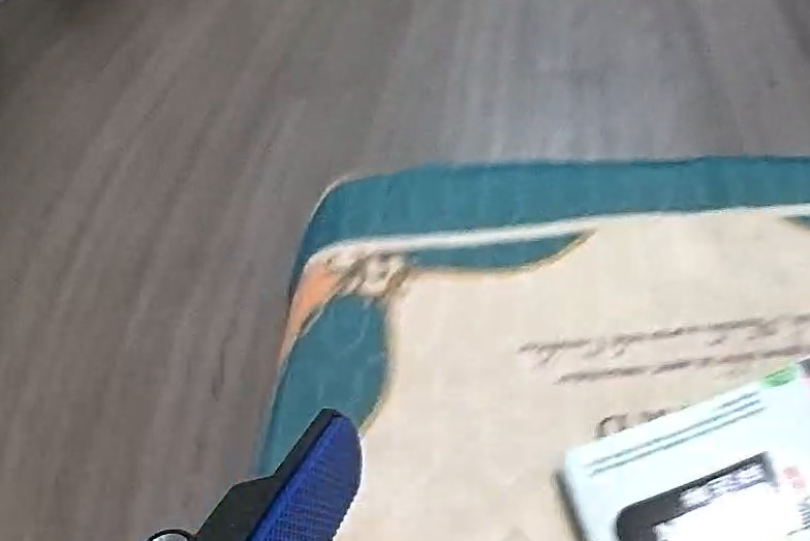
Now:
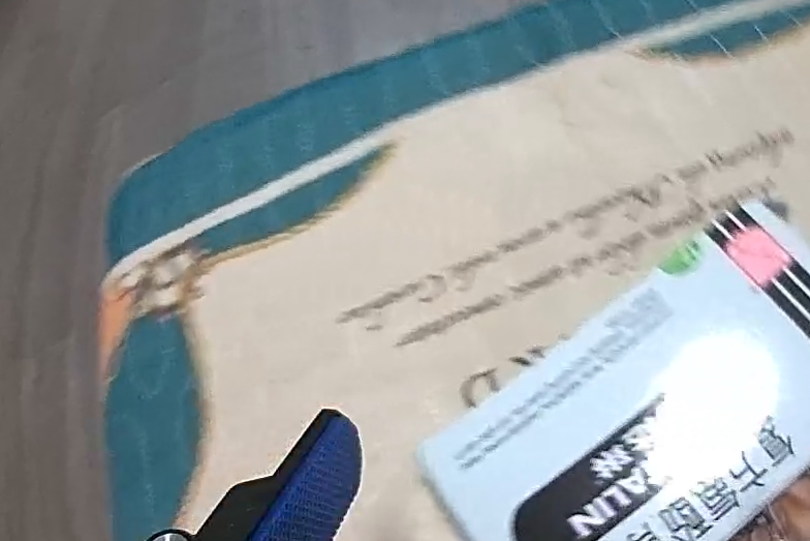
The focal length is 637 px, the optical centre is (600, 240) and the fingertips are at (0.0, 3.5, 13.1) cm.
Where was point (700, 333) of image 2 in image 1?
[778, 429]
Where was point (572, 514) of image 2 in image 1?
[658, 523]
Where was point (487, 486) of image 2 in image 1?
[604, 490]
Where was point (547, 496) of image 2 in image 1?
[644, 507]
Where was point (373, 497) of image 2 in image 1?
[508, 480]
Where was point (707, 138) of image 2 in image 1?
out of view
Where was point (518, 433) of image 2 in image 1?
[634, 461]
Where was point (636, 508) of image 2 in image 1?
[703, 531]
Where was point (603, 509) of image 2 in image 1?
[680, 525]
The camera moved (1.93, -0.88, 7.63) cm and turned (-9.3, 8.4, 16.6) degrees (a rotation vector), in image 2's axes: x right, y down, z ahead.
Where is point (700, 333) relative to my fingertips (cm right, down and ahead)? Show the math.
In image 1: (778, 429)
Lens distortion: too large to triangulate
Depth by eye ≈ 17.1 cm
Right of the camera = (x − centre x) × depth ÷ focal length = (700 − 600) × 17.1 ÷ 637 = 2.7 cm
Down from the camera = (y − centre y) × depth ÷ focal length = (333 − 240) × 17.1 ÷ 637 = 2.5 cm
From the fingertips = (right, down, depth) − fingertips = (2.7, 2.5, 17.1) − (0.0, 3.5, 13.1) = (2.7, -1.0, 4.0) cm
Would the fingertips close on that exact spot? no
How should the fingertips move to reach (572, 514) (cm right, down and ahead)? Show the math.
In image 1: (658, 523)
Lens distortion: large, but it has little effect on this depth
Corrected for the turn = (658, 523) rotated by (9.3, -8.4, -16.6) degrees = (624, 392)
Parallax in y = 392 − 514 = -122 px
Pixels from centre = 392 − 240 = 152 px
Depth = (focal length × move down − pixels from centre × move ahead) ÷ parallax = (637 × (-0.88) − 152 × 7.63) ÷ (-122) = (-560.56 − 1159.76) ÷ (-122) = -1720.32 ÷ (-122) = 14.1 cm
Right of the camera ≈ -0.7 cm
Down from the camera ≈ 6.5 cm
From the fingertips = (right, down, depth) − fingertips = (-0.7, 6.5, 14.1) − (0.0, 3.5, 13.1) = (-0.7, 3.0, 1.0) cm
Would the fingertips close on that exact spot? no
